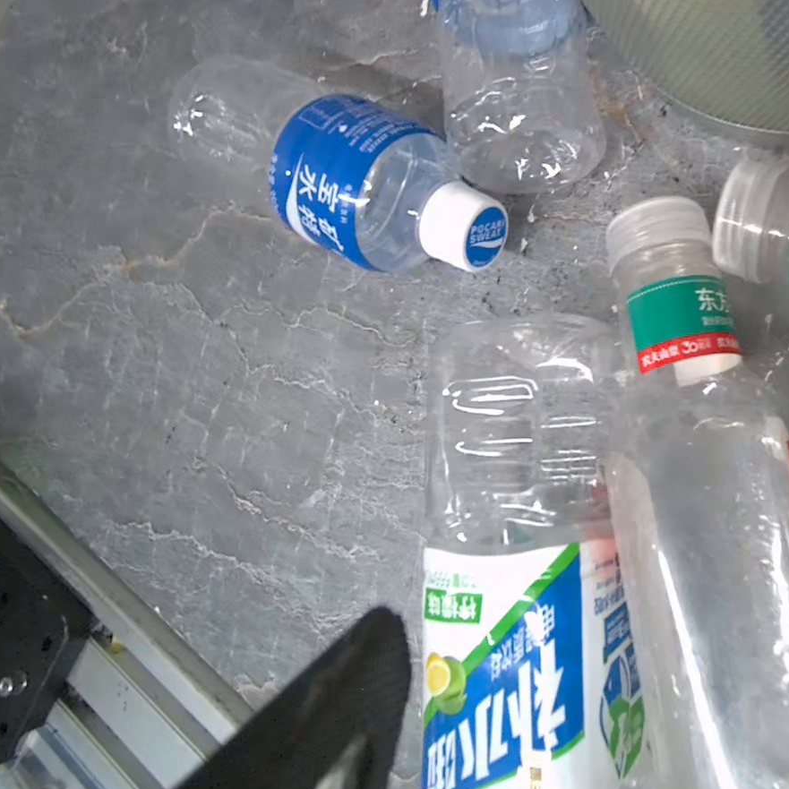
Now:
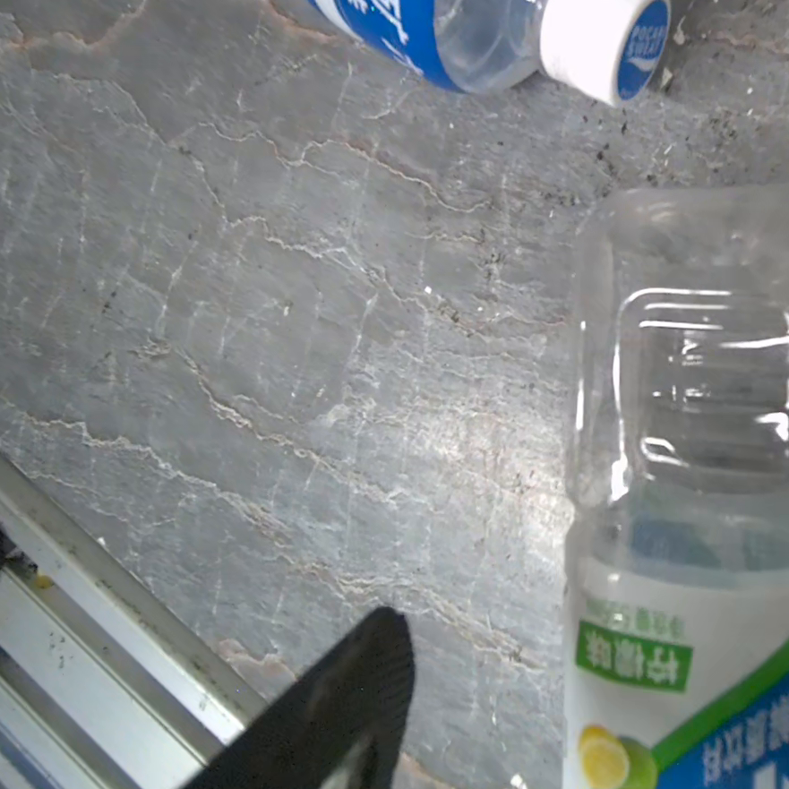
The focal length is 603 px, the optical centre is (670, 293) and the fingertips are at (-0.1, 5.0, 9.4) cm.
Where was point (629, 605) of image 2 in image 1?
[448, 573]
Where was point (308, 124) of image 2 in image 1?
[302, 299]
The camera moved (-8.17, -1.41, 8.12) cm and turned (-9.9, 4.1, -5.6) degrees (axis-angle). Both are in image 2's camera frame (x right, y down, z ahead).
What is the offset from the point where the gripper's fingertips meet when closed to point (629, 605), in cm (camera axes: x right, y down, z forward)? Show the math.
Match in image 1: (448, 573)
Lens distortion: small
Corrected for the turn = (448, 573) rotated by (9.9, -4.1, 5.6) degrees = (392, 437)
Disparity in x = 392 − 629 = -237 px
Pixels from centre = 392 − 670 = -278 px
Depth = (focal length × move right − pixels from centre × move ahead) / disparity = (603 × (-8.17) − (-278) × 8.12) / (-237) = (-4926.51 − (-2257.36)) / (-237) = -2669.15 / (-237) = 11.3 cm
Right of the camera ≈ -0.8 cm
Down from the camera ≈ 5.5 cm
Offset = (right, down, depth) − fingertips = (-0.8, 5.5, 11.3) − (-0.1, 5.0, 9.4) = (-0.7, 0.5, 1.9) cm
Is that point where the fingertips would close? maybe
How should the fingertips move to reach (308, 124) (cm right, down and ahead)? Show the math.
Match in image 1: (302, 299)
Lens distortion: small
Corrected for the turn = (302, 299) rotated by (9.9, -4.1, 5.6) degrees = (239, 151)
Disparity in x = 239 − 308 = -69 px
Pixels from centre = 239 − 670 = -431 px
Depth = (focal length × move right − pixels from centre × move ahead) / disparity = (603 × (-8.17) − (-431) × 8.12) / (-69) = (-4926.51 − (-3499.72)) / (-69) = -1426.79 / (-69) = 20.7 cm
Right of the camera ≈ -12.4 cm
Down from the camera ≈ -5.5 cm
Offset = (right, down, depth) − fingertips = (-12.4, -5.5, 20.7) − (-0.1, 5.0, 9.4) = (-12.3, -10.5, 11.3) cm
Is that point where the fingertips would close? no
